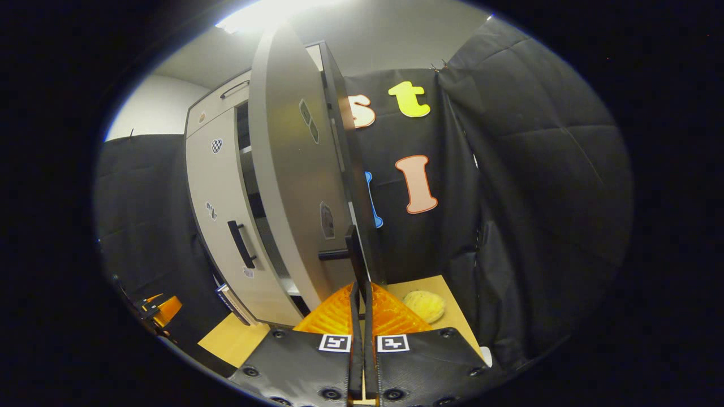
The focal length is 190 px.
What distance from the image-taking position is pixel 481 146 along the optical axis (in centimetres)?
69.8

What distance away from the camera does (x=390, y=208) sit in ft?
3.00

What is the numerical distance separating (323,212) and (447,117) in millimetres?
1003

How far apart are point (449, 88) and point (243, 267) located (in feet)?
4.31

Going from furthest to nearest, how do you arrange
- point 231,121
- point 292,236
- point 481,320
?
point 481,320 → point 231,121 → point 292,236

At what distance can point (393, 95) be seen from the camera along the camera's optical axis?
0.83 metres

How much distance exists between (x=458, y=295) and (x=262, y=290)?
1091mm

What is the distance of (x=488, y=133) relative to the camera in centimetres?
60.0

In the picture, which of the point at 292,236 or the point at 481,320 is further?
the point at 481,320

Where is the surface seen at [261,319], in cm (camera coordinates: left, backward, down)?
(41.8, -51.7, 51.8)

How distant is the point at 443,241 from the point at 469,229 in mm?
172

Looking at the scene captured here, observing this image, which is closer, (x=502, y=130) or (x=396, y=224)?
(x=502, y=130)

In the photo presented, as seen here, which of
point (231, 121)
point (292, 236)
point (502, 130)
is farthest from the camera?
point (502, 130)

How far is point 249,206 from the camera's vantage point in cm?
39.1

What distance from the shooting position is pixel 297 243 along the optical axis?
11.6 centimetres

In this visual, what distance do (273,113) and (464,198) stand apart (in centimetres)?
98.5

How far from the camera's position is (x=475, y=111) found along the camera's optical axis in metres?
0.61

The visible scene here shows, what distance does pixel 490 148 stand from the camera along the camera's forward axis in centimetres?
63.8

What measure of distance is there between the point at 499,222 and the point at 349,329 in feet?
3.10

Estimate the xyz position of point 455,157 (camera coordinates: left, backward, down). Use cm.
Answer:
(-49.4, -85.3, -30.7)

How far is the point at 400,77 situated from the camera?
80.9cm

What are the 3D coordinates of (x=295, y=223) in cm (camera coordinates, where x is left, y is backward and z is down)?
(4.7, -12.0, 1.2)
